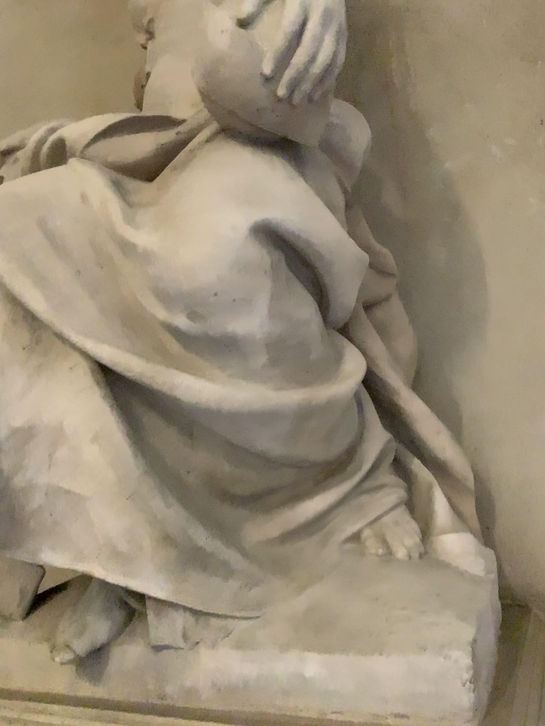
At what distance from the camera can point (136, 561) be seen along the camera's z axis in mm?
1375

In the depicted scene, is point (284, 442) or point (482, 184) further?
point (482, 184)

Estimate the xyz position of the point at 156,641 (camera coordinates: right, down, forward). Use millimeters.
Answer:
(-273, 651, 1416)

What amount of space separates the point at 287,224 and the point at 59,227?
550 millimetres

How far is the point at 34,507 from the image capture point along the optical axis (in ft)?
4.39

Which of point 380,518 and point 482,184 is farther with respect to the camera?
point 482,184

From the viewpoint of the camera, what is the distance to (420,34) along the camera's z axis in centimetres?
226

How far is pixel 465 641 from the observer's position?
3.87ft

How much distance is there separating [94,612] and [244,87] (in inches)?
50.1

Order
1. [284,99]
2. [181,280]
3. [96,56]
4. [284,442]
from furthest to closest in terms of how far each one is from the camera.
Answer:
[96,56] > [284,442] > [284,99] > [181,280]

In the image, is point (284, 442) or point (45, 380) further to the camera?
point (284, 442)

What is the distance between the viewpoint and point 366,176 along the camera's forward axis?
2396mm

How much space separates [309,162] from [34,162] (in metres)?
0.86

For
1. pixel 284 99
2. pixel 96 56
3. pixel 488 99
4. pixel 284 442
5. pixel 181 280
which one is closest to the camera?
pixel 181 280

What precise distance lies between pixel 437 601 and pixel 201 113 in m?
1.42

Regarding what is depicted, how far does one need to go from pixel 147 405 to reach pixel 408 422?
0.79 metres

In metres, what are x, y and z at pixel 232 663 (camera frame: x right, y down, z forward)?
(-0.09, 0.67, 1.34)

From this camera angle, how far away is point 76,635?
1447 millimetres

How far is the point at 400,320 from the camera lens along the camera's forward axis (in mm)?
2068

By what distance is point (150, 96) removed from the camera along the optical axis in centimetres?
199

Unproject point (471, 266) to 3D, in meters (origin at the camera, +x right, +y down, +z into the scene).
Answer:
(0.68, -0.32, 2.09)

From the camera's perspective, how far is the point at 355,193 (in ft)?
7.75

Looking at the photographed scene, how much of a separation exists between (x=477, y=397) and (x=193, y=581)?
1159mm
